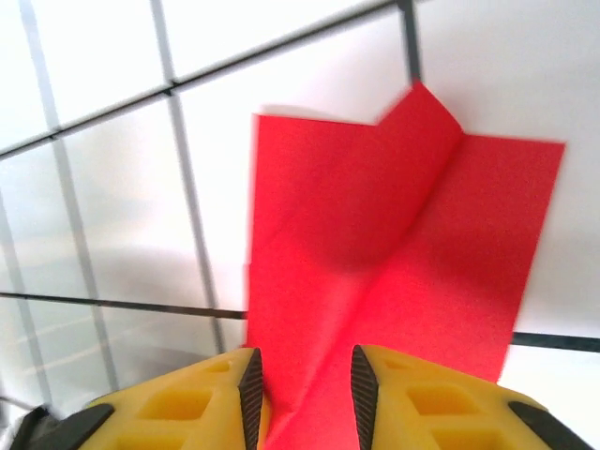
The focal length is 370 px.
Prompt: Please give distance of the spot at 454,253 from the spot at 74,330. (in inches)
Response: I'd say 9.6 in.

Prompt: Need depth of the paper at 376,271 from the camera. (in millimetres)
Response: Around 122 mm.

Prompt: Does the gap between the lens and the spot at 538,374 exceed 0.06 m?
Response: yes

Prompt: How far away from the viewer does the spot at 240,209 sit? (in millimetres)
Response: It's roughly 150 mm from the lens.

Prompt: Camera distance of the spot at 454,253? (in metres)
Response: Maybe 0.110 m.

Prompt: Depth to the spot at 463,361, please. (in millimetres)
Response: 114 mm, roughly.

